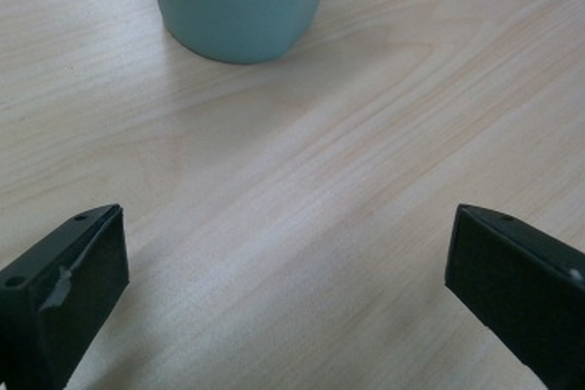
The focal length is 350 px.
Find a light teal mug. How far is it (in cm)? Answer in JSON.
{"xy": [239, 31], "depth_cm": 13.9}
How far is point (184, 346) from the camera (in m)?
0.101
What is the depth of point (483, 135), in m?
0.149
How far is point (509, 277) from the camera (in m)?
0.072
